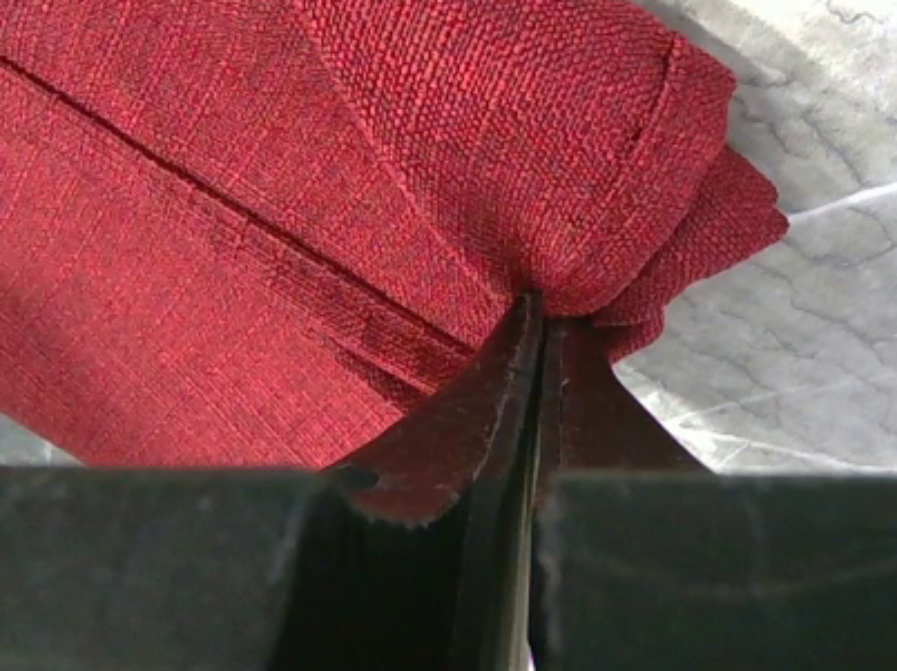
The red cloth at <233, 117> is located 6.0 cm from the end effector's fingertips.
